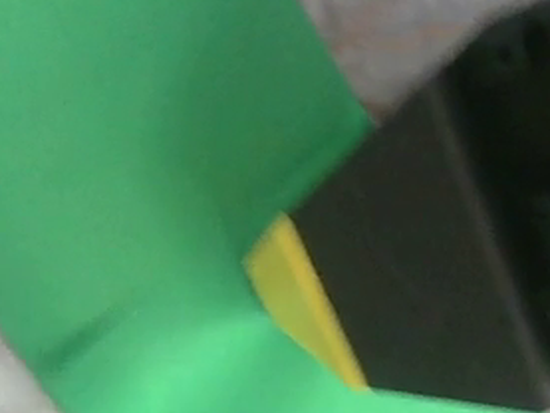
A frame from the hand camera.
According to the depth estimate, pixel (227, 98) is 179 mm from the camera.
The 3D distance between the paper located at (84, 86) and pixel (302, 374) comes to 77 mm.
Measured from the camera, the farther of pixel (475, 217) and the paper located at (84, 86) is the paper located at (84, 86).
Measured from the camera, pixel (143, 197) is 169 mm away.
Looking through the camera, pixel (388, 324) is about 132 mm away.
